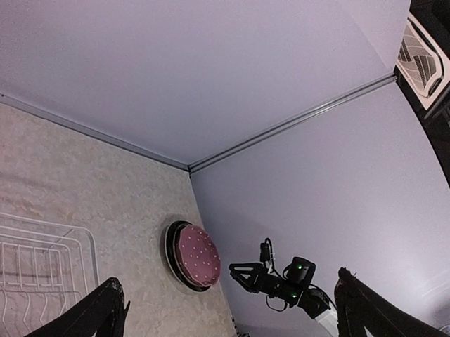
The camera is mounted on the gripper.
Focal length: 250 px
> Would lining up on the dish rack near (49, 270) mean heading right? True or false?
False
> Forward distance along the gripper's axis, fingertips to the dish rack in cm?
16.0 cm
